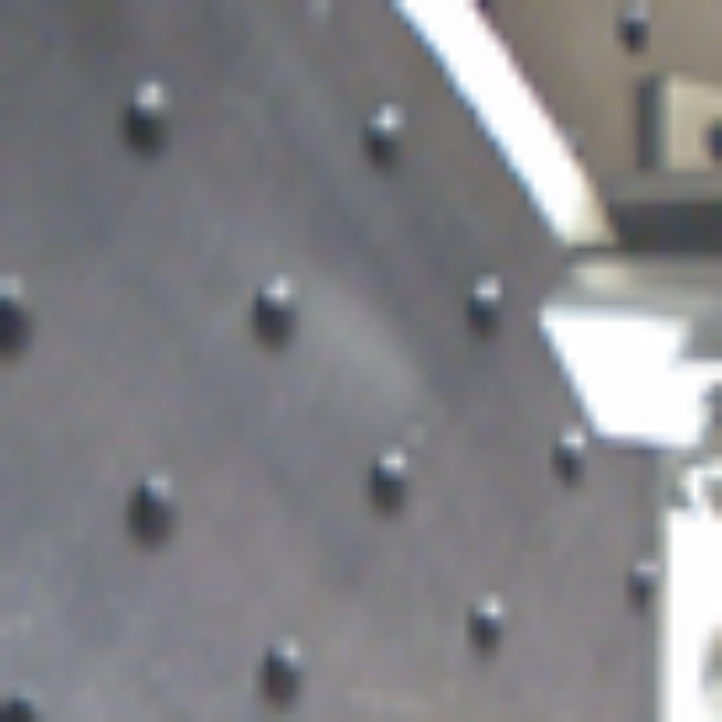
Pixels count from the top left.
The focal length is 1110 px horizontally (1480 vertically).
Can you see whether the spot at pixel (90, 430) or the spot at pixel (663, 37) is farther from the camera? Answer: The spot at pixel (663, 37)
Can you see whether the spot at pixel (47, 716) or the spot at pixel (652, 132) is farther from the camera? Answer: The spot at pixel (652, 132)
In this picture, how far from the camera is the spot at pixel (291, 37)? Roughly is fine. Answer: 0.14 metres
